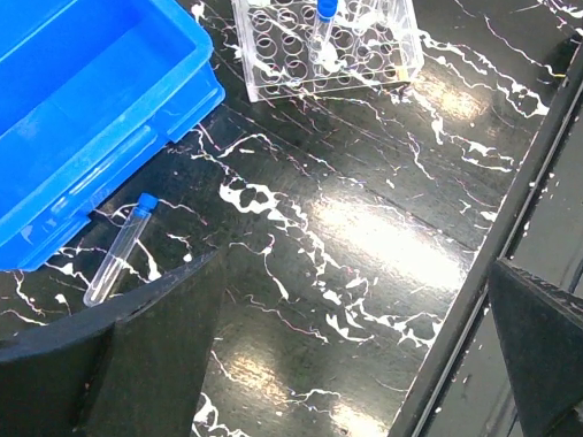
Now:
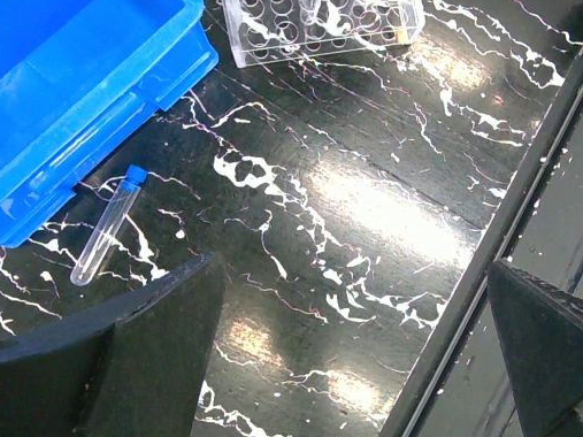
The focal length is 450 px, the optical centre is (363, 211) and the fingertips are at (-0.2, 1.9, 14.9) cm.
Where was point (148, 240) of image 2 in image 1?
[157, 263]
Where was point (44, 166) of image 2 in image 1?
[65, 193]
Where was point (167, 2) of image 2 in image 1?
[179, 45]
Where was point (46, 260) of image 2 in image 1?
[61, 283]
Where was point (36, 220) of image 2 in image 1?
[53, 245]
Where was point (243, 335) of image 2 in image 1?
[246, 354]
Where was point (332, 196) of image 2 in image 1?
[331, 220]
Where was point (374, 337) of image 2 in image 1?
[372, 356]
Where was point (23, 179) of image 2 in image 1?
[45, 206]
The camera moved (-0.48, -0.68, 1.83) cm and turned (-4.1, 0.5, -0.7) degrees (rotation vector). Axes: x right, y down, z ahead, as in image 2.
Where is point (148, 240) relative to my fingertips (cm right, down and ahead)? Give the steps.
In image 1: (157, 263)
Lens distortion: small, but the parallax is too slight for a reliable depth
Depth ≈ 30.9 cm
Right of the camera = (x − centre x) × depth / focal length = (148 − 363) × 30.9 / 450 = -14.8 cm
Down from the camera = (y − centre y) × depth / focal length = (240 − 211) × 30.9 / 450 = 2.0 cm
Offset = (right, down, depth) − fingertips = (-14.8, 2.0, 30.9) − (-0.2, 1.9, 14.9) = (-14.6, 0.1, 16.0) cm
Between the fingers? no
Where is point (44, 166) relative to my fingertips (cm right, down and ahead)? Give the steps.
In image 1: (65, 193)
Lens distortion: small, but the parallax is too slight for a reliable depth
Depth ≈ 22.6 cm
Right of the camera ≈ -16.3 cm
Down from the camera ≈ -2.3 cm
Offset = (right, down, depth) − fingertips = (-16.3, -2.3, 22.6) − (-0.2, 1.9, 14.9) = (-16.1, -4.2, 7.7) cm
Between the fingers? no
